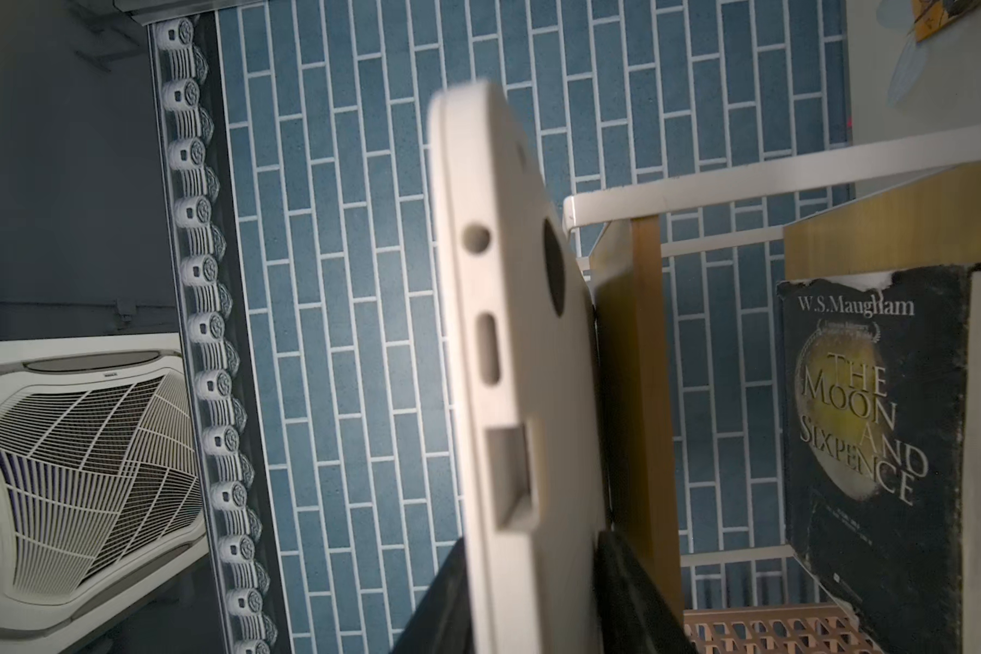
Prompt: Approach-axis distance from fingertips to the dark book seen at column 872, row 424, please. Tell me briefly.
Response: 4.6 inches more.

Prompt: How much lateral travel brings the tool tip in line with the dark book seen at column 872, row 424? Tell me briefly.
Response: Should be 8.2 inches to the right.

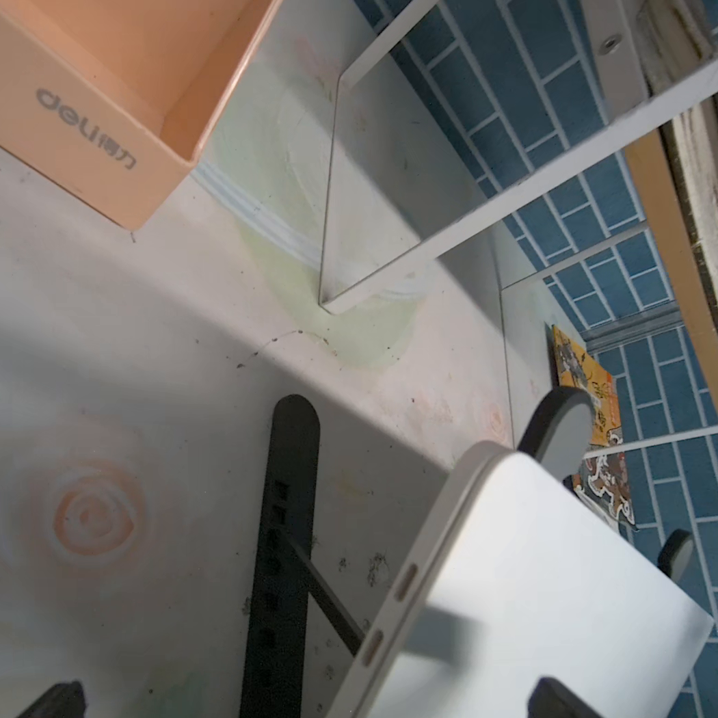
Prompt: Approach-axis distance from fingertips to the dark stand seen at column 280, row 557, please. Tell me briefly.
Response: 3.4 inches more.

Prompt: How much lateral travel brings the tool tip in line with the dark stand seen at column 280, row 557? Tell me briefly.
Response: Should be 0.5 inches to the left.

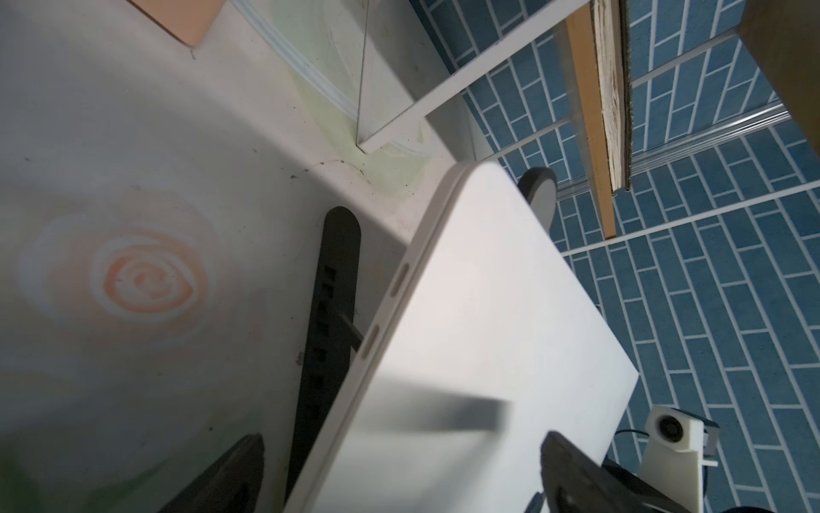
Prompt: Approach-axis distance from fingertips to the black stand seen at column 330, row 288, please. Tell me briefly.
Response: 3.1 inches more.

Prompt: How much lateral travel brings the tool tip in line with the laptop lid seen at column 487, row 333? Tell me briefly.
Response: Should be 1.0 inches to the right.

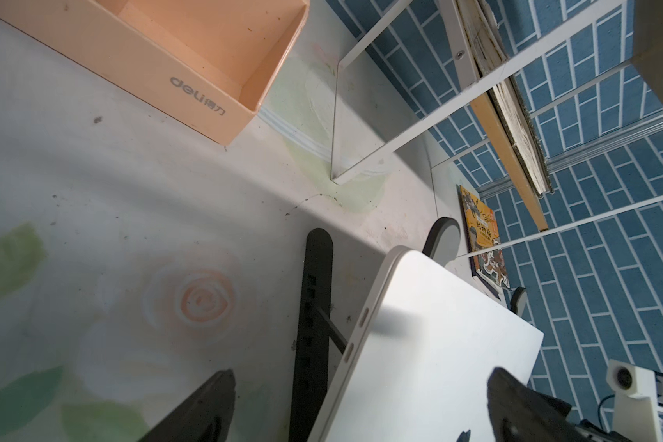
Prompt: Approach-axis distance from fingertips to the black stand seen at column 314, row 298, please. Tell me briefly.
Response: 3.9 inches more.

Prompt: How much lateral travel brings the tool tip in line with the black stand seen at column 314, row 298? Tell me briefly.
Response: Should be 1.5 inches to the left.

